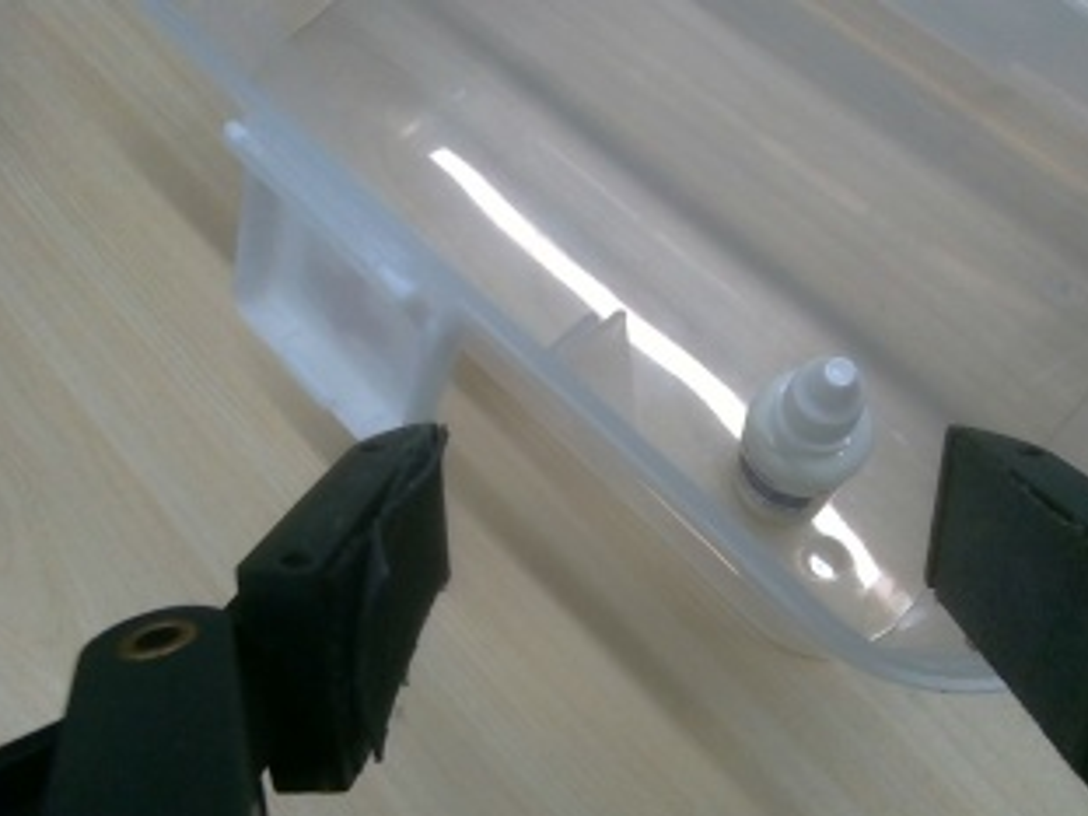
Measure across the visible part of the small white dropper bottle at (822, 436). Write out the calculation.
Real size ≈ 3.0 cm
Opposite edges: (743, 436), (869, 436)
Size in pixels = 869 − 743 = 126 px
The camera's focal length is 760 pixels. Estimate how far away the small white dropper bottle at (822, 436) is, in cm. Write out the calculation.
Distance = focal length × real size ÷ size in pixels = 760 × 3.0 ÷ 126 = 18.1 cm
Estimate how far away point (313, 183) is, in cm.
15.8
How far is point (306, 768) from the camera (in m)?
0.07
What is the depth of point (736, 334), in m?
0.25
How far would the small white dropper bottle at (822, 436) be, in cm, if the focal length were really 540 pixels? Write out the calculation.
Distance = focal length × real size ÷ size in pixels = 540 × 3.0 ÷ 126 = 12.9 cm
